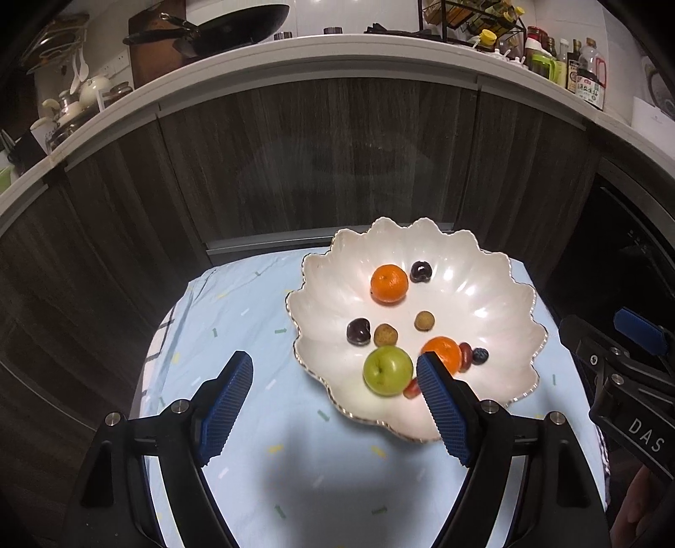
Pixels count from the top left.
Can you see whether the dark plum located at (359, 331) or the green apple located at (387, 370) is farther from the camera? dark plum
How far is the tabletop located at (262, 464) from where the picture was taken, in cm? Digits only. 20.1
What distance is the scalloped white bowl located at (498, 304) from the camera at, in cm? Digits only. 28.2
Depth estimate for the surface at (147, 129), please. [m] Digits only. 0.326
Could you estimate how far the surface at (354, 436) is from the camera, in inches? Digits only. 8.7
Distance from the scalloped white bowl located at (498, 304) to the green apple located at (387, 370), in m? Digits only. 0.181
